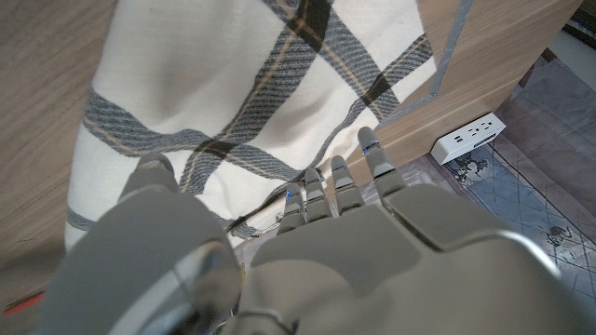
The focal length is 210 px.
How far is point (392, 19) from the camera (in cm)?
21.1
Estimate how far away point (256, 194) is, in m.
0.345
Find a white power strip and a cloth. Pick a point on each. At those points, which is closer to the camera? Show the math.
White power strip: at (480, 130), depth ≈ 49.8 cm
Cloth: at (243, 84), depth ≈ 18.5 cm
Comparison: 18.5 < 49.8
Closer: cloth
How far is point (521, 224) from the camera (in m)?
0.468
